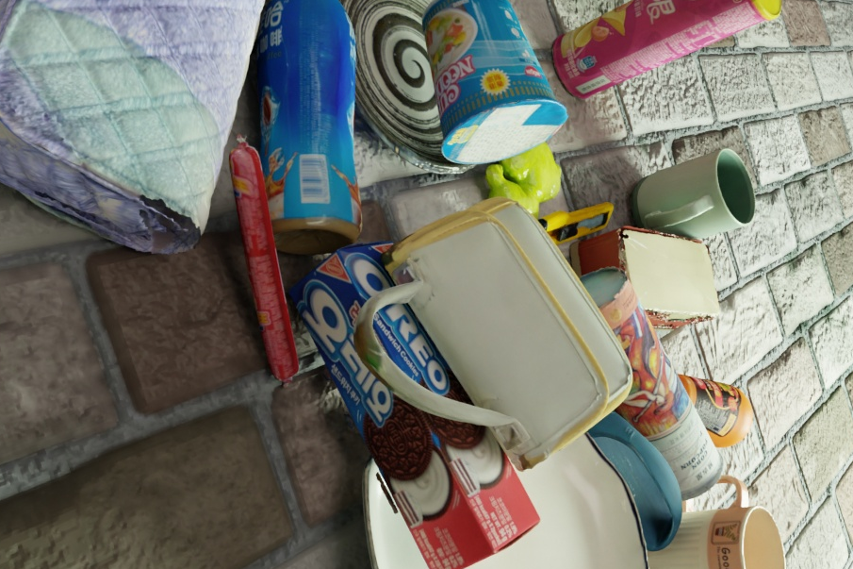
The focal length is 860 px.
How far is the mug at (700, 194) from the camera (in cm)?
88.8
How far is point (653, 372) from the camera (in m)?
0.724
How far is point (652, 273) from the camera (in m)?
0.799
